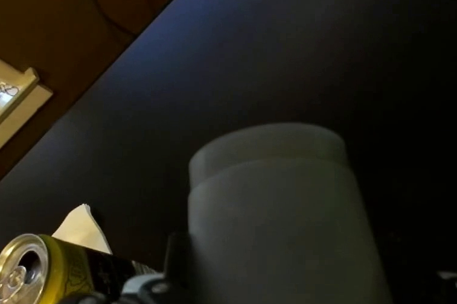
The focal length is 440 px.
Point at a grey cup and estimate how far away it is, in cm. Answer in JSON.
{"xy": [284, 238], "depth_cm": 13.3}
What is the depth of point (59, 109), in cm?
113.7
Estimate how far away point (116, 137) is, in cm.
47.4
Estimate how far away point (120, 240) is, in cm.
42.6
